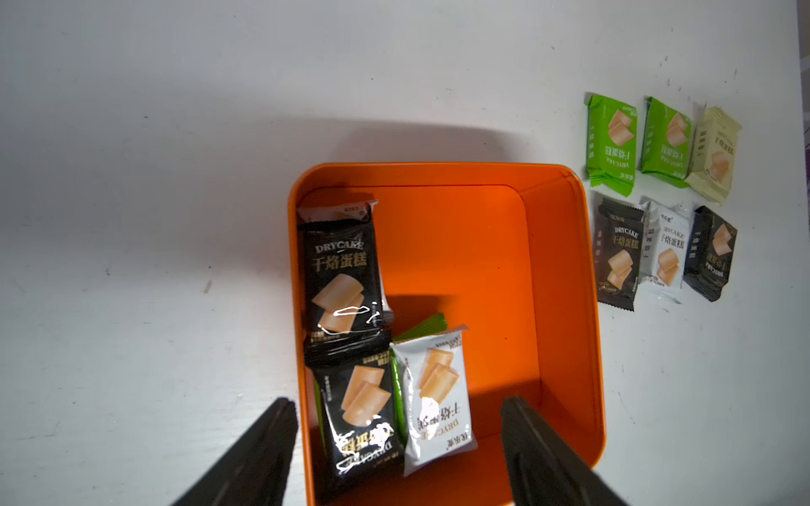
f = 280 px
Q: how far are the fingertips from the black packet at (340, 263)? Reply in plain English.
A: From the fingertips, the distance to the black packet at (340, 263) comes to 87 mm.
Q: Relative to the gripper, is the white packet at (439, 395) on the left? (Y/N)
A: N
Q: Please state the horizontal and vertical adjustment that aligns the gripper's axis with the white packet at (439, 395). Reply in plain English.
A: To center the white packet at (439, 395) on the tool axis, the gripper moves 25 mm right and 71 mm down.
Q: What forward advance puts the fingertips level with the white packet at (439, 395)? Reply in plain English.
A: The fingertips would draw level with the white packet at (439, 395) after a forward move of 58 mm.
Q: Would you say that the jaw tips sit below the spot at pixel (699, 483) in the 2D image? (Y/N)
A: N.
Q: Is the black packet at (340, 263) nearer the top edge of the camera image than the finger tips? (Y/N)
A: Y.
